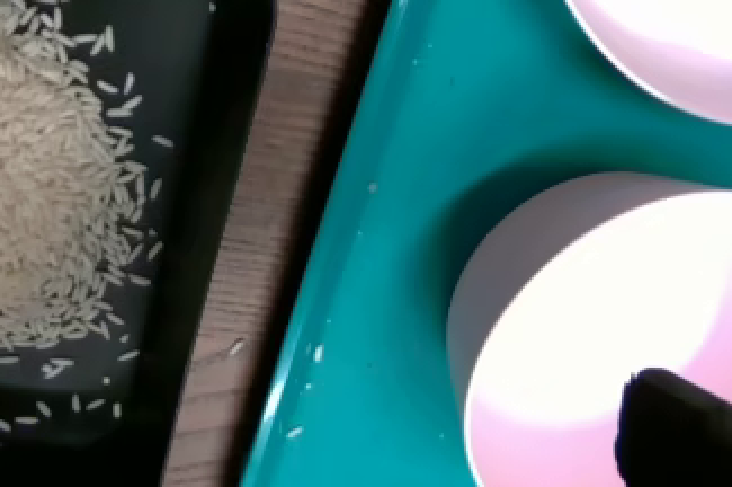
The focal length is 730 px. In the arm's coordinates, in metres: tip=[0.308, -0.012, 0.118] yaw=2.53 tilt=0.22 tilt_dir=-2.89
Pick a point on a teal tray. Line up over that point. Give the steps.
Teal tray: pixel (498, 113)
Spot straight below the gripper: (214, 162)
Offset right in the picture ≈ 0.088 m
Offset up in the picture ≈ 0.005 m
Picture right, in the arm's axes = (cos(yaw), sin(yaw)) = (cos(2.53), sin(2.53)) = (-0.819, 0.574)
Picture up, in the arm's axes = (-sin(yaw), cos(yaw)) = (-0.574, -0.819)
Move = offset right · picture right + offset up · picture up = 0.088 · (-0.819, 0.574) + 0.005 · (-0.574, -0.819) = (-0.075, 0.046) m
Target = tip + move = (0.308, -0.012) + (-0.075, 0.046) = (0.233, 0.034) m
Distance to move = √((-0.075)² + 0.046²) = 0.088 m
Lined up already (within 0.02 m)? 0.088 ≥ 0.02, so no
